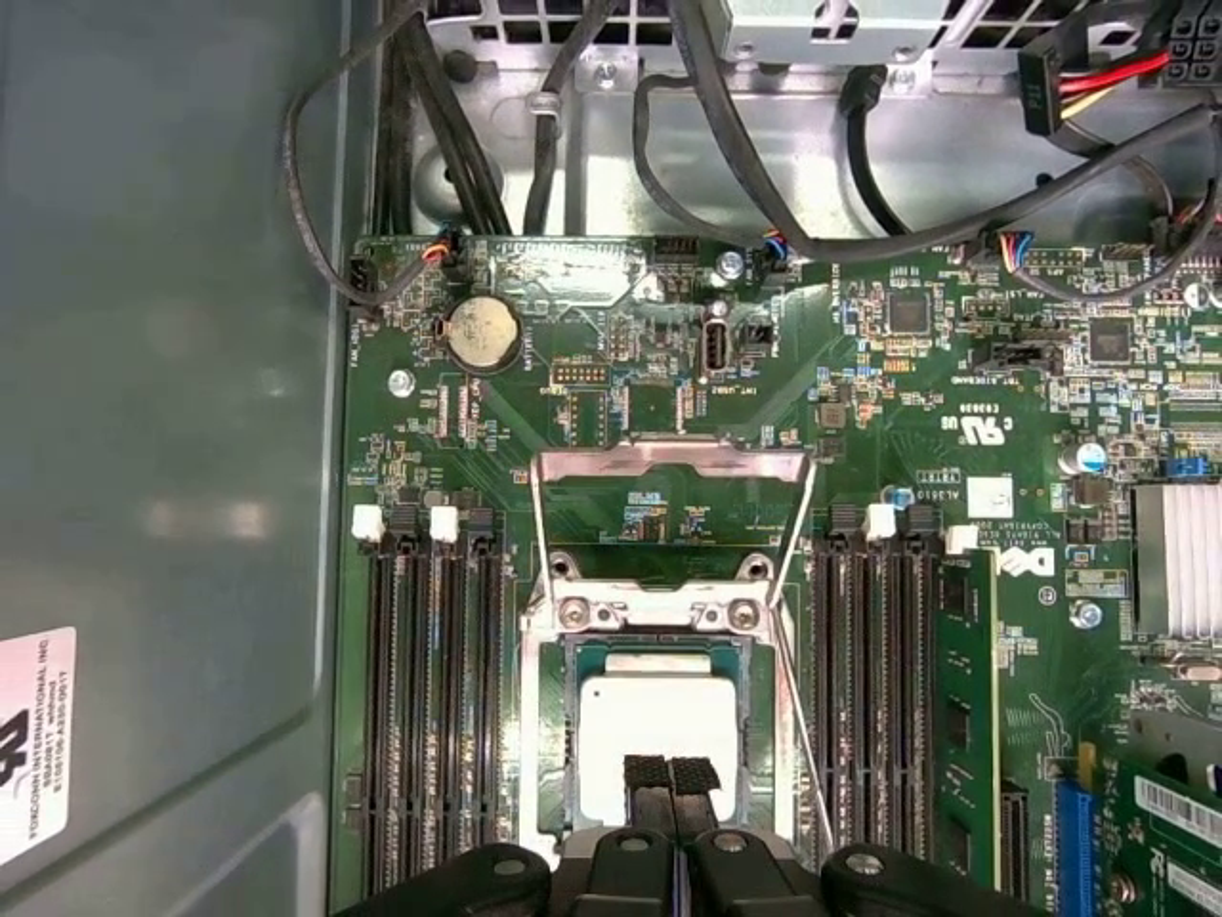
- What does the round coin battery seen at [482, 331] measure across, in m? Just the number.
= 0.024
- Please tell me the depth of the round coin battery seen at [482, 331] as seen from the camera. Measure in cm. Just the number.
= 21.3
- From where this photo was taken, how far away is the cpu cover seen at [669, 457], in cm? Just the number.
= 20.9
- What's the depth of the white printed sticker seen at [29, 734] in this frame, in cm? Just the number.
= 10.4
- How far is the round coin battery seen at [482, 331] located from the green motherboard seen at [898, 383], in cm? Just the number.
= 12.0
